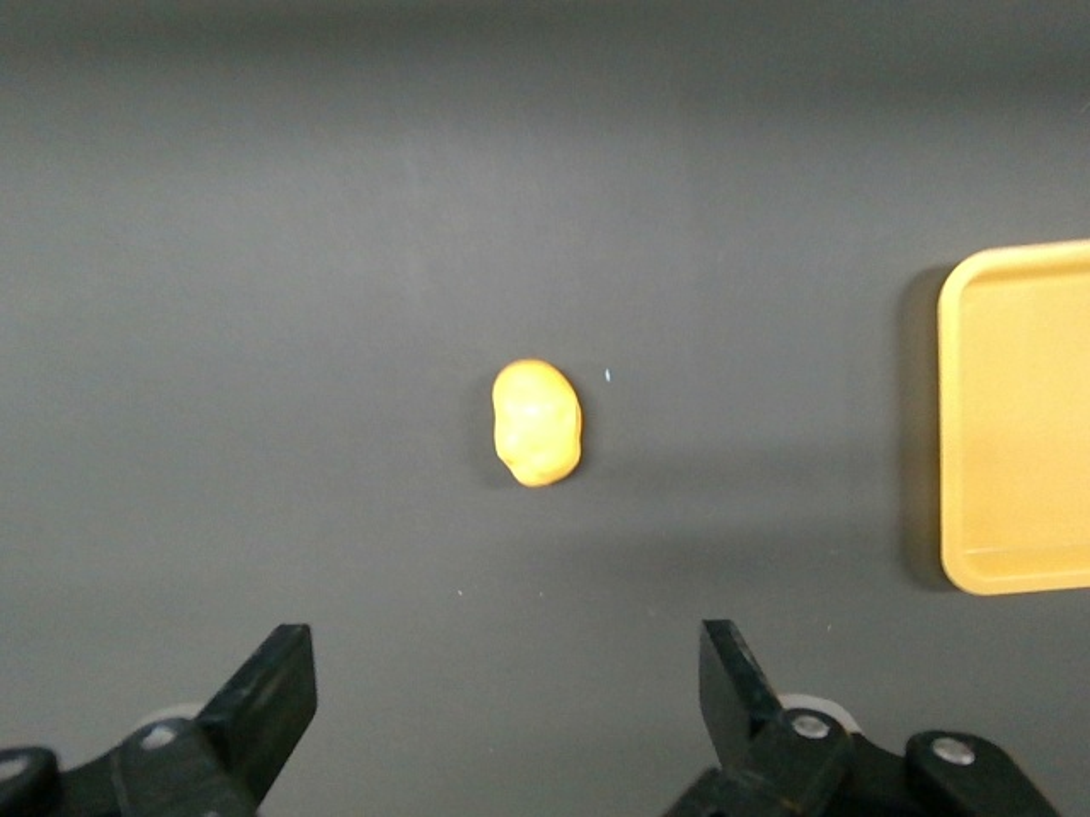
Input: Tell me how long the potato is, end to end. Give it in millimeters. Just the number.
Output: 96
Input: Would you mind estimating how wide the potato is (millimeters)? Just the number.
Output: 67
Input: How much distance separates the camera from the potato (millimeters)? Just the number.
Output: 480
